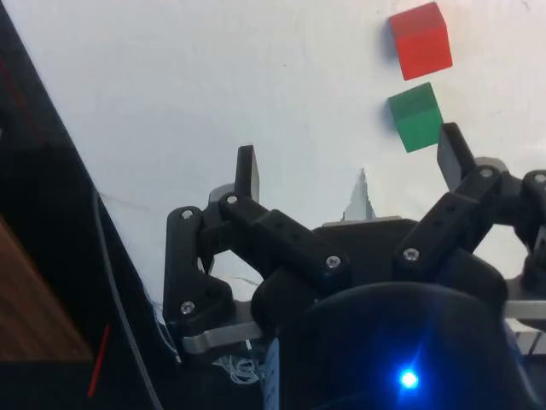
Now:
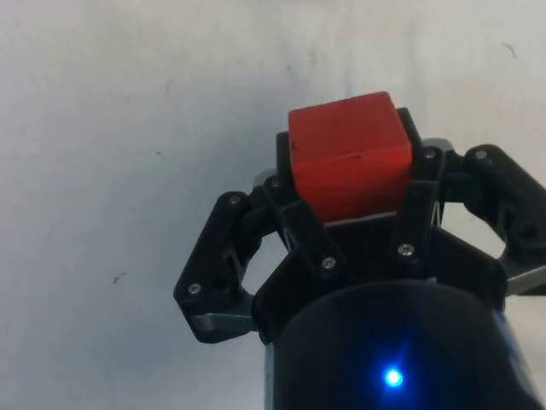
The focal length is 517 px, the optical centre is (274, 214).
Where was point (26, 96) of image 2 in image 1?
[209, 27]
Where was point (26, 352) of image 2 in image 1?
[184, 191]
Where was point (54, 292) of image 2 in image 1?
[207, 153]
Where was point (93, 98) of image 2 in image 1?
[250, 29]
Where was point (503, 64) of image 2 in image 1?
[520, 12]
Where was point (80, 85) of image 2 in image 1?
[243, 21]
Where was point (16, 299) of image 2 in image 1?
[183, 156]
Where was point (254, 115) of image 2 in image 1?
[351, 42]
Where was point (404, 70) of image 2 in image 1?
[454, 14]
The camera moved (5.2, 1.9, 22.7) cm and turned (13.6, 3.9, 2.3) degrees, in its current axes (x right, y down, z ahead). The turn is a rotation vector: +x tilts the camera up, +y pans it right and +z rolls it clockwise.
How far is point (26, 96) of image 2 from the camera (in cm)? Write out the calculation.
Same point in image 1: (209, 27)
Lens distortion: small
With the camera's turn undone = (209, 27) rotated by (-13.6, -3.9, -2.3) degrees = (172, 159)
Parallax in x = 172 - 26 = 146 px
Pixels from centre = 172 - 274 = -102 px
Depth = (focal length * move right - pixels from centre * move ahead) / parallax = (517 * 5.2 - (-102) * 22.7) / 146 = (2688.4 - (-2315.4)) / 146 = 5003.8 / 146 = 34.3 cm
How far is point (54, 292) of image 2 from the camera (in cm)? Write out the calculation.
Same point in image 1: (207, 153)
Lens distortion: small
With the camera's turn undone = (207, 153) rotated by (-13.6, -3.9, -2.3) degrees = (171, 280)
Parallax in x = 171 - 54 = 117 px
Pixels from centre = 171 - 274 = -103 px
Depth = (focal length * move right - pixels from centre * move ahead) / parallax = (517 * 5.2 - (-103) * 22.7) / 117 = (2688.4 - (-2338.1)) / 117 = 5026.5 / 117 = 43.0 cm
